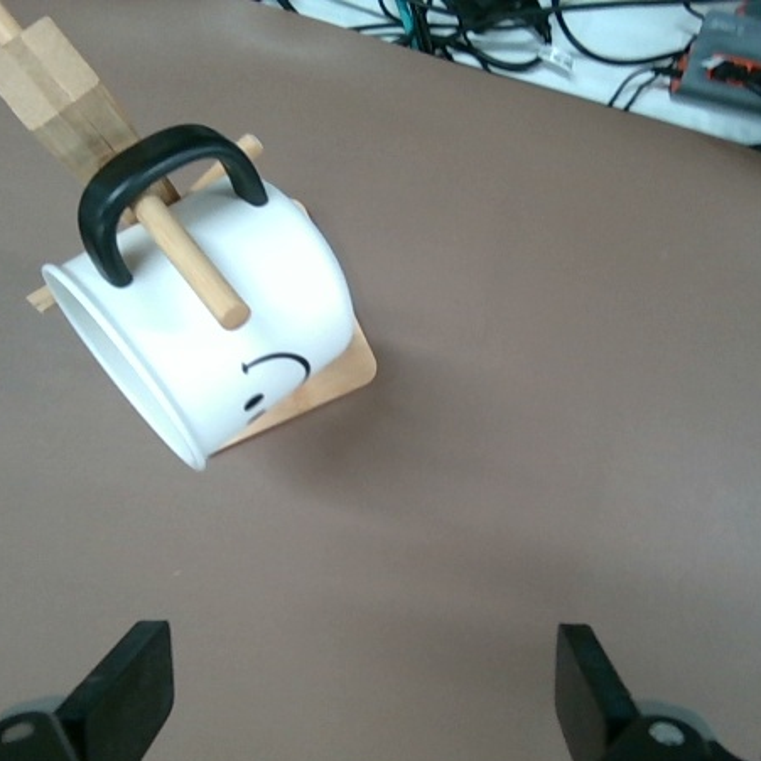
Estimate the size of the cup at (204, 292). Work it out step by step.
Real size ≈ 10.2 cm
Edge pixels: (102, 170), (289, 394)
Apparent size = sqrt((289 - 102)^2 + (394 - 170)^2) = 292 px
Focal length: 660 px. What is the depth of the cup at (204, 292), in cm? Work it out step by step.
Depth = focal length * real size / apparent size = 660 * 10.2 / 292 = 23.1 cm
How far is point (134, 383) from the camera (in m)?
0.253
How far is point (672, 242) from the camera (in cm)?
54.7
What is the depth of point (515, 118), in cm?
54.8
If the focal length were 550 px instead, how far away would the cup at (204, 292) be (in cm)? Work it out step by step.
Depth = focal length * real size / apparent size = 550 * 10.2 / 292 = 19.2 cm
